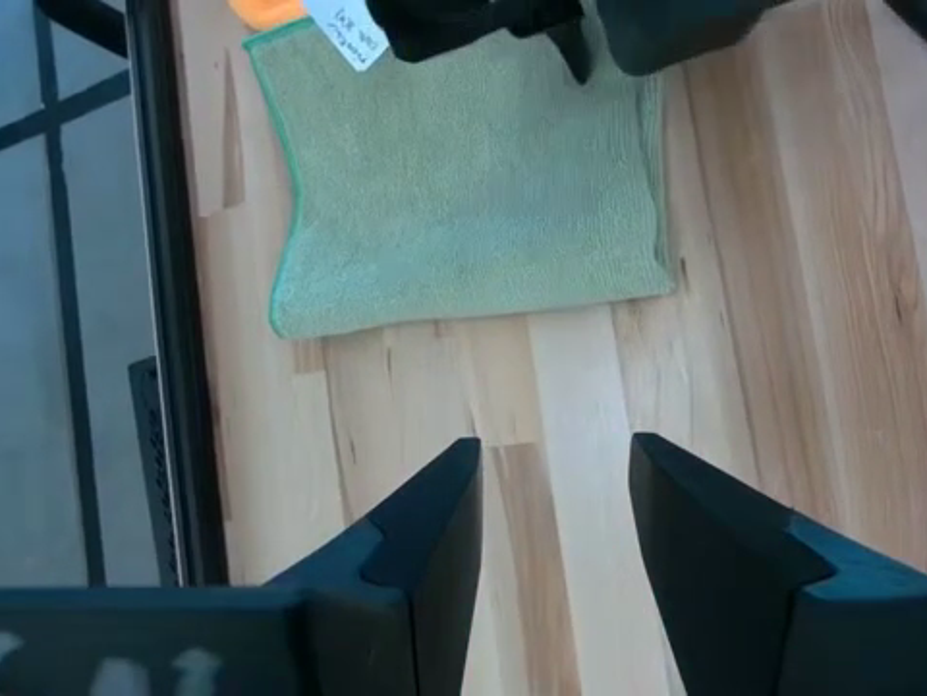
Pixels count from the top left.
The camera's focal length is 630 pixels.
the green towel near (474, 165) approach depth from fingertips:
26.0 centimetres
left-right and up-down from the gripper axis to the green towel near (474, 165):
left: 2.2 centimetres and up: 3.6 centimetres
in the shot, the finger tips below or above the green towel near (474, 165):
below
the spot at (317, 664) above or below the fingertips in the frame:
below
